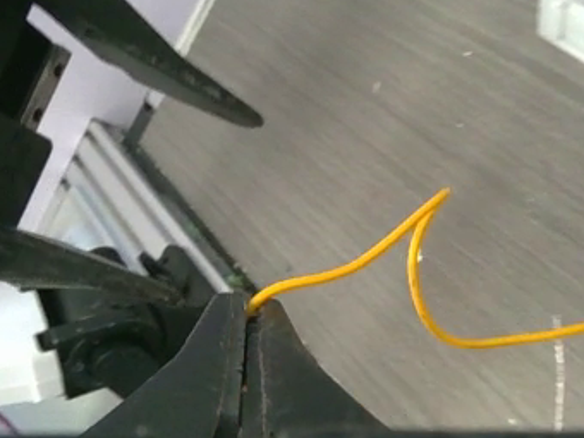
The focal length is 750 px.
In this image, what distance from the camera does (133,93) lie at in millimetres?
764

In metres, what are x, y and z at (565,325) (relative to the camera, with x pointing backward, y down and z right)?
(-0.389, 0.055, 0.141)

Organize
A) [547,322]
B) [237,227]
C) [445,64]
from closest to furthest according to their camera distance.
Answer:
[547,322] < [445,64] < [237,227]

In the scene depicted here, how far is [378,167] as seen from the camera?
492mm

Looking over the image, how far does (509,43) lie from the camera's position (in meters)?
0.44

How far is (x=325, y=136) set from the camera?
53.1cm

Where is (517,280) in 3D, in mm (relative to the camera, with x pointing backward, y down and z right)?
(-412, 34, 123)

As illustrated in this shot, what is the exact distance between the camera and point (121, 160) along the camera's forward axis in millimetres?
709

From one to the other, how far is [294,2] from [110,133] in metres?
0.26

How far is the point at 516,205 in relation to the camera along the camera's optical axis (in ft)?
1.38

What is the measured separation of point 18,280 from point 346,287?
0.914ft

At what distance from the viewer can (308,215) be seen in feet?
1.74

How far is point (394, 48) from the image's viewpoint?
1.652 ft

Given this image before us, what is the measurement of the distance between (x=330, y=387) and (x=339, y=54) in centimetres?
46.5

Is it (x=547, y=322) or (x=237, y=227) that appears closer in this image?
(x=547, y=322)

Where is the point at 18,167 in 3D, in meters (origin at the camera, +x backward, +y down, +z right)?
(-0.268, -0.019, -0.101)

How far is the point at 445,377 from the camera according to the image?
0.43 metres

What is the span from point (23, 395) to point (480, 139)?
0.31 meters

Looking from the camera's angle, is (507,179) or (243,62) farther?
(243,62)

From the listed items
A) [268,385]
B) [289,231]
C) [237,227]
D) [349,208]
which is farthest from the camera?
[237,227]

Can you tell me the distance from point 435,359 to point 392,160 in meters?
0.13

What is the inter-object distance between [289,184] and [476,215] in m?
0.16
